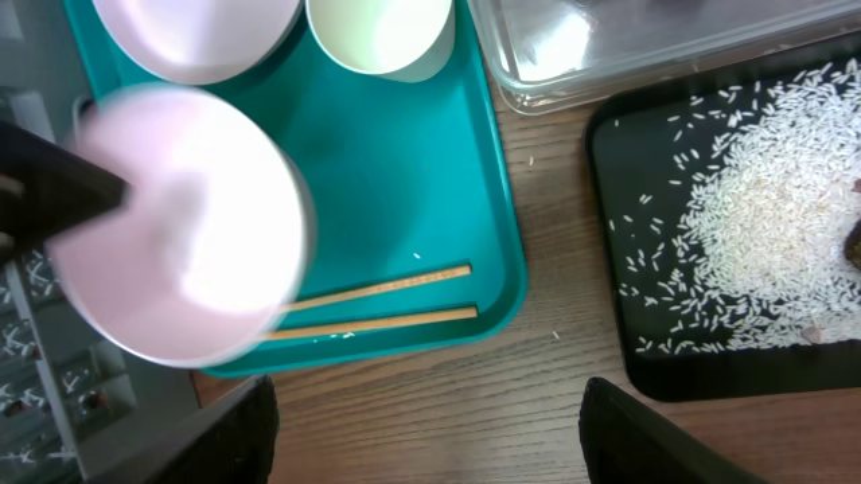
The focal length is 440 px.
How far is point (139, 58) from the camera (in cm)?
32.8
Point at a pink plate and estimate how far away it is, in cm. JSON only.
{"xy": [180, 269], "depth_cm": 24.1}
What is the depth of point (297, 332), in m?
0.355
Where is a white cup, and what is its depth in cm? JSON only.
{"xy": [386, 38], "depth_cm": 23.2}
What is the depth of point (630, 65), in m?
0.185
